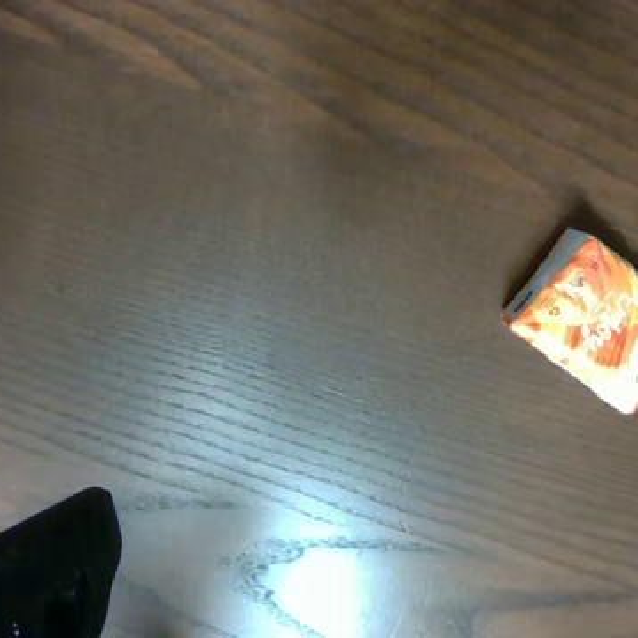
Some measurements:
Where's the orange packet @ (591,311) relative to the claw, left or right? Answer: Hmm, right.
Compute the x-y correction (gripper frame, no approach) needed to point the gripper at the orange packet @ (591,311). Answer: It's 87 millimetres to the right and 33 millimetres down.
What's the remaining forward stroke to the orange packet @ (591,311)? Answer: Approx. 153 millimetres.
